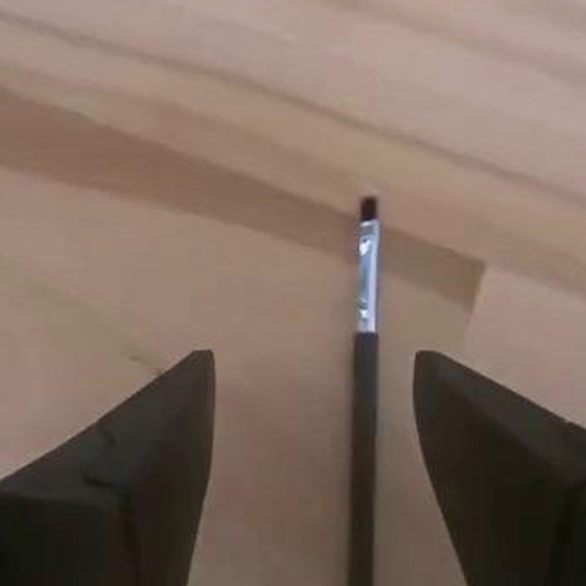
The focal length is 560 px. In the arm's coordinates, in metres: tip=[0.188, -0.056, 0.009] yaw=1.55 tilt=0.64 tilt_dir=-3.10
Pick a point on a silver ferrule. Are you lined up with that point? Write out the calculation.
Silver ferrule: pixel (368, 227)
Going straight down, the gripper lands at: (315, 387)
Gap right in the image ≈ 0.015 m
Gap up in the image ≈ 0.042 m
Image right, in the arm's axes = (cos(yaw), sin(yaw)) = (cos(1.55), sin(1.55)) = (0.021, 1.000)
Image up, in the arm's axes = (-sin(yaw), cos(yaw)) = (-1.000, 0.021)
Move = gap right * image right + gap up * image up = 0.015 * (0.021, 1.000) + 0.042 * (-1.000, 0.021) = (-0.042, 0.016) m
Goal = tip + move = (0.188, -0.056) + (-0.042, 0.016) = (0.146, -0.040) m
Distance to move = sqrt((-0.042)^2 + 0.016^2) = 0.045 m
Lined up (within 0.02 m)? 0.045 >= 0.02, so no
